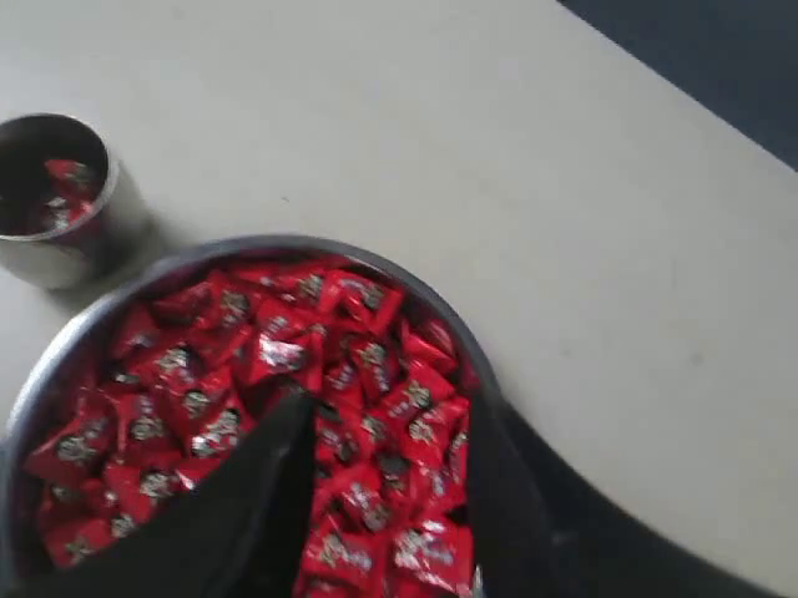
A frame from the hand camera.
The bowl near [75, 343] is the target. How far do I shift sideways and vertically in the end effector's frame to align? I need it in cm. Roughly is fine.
15 centimetres left, then 6 centimetres down
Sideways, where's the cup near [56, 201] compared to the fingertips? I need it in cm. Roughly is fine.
17 centimetres left
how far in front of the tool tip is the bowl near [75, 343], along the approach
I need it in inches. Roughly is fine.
6 inches
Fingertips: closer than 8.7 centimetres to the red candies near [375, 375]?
No
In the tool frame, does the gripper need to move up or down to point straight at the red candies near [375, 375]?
Down
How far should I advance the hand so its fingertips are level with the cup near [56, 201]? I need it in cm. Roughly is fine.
20 centimetres
